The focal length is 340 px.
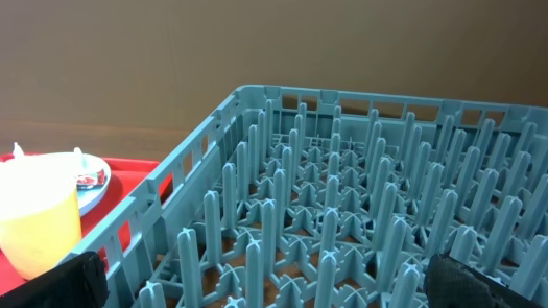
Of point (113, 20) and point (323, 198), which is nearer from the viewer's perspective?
point (323, 198)

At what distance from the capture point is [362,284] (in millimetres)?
324

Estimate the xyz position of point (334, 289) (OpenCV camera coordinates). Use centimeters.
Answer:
(5.4, 12.1, 30.6)

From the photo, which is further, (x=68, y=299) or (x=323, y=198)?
(x=323, y=198)

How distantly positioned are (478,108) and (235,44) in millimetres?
403

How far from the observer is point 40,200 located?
28.7 cm

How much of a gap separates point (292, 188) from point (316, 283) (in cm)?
15.8

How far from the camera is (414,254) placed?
0.351 m

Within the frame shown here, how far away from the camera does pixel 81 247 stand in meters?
0.222

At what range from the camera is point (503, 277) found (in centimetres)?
33.1

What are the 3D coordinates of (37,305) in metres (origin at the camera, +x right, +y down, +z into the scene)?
(-0.048, 0.030, 0.067)

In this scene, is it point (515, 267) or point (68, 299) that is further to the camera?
point (515, 267)

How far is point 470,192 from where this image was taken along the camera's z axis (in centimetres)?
47.0

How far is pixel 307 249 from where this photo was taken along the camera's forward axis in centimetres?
33.5

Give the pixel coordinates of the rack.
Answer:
[353,188]

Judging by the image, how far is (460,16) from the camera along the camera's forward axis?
0.523m

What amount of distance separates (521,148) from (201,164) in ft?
1.543

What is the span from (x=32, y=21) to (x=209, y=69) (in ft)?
1.070
